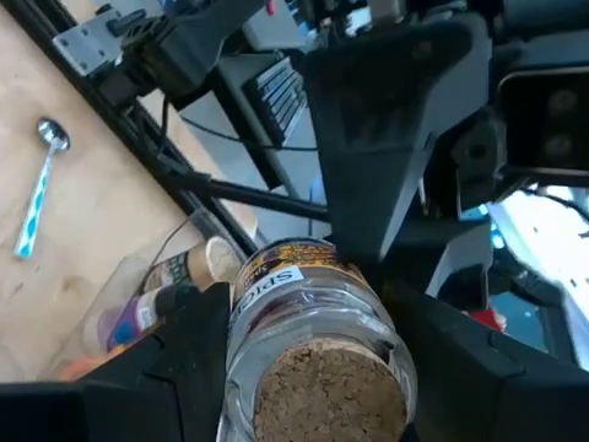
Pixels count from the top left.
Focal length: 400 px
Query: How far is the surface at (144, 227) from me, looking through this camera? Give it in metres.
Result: 0.487 metres.
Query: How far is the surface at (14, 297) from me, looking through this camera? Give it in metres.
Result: 0.310 metres.
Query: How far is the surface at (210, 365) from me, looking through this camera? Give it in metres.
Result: 0.076 metres.
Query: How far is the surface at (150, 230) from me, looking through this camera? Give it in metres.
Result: 0.497 metres.
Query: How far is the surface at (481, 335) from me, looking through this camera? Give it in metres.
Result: 0.074 metres.
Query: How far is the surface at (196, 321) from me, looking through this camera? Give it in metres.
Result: 0.078 metres.
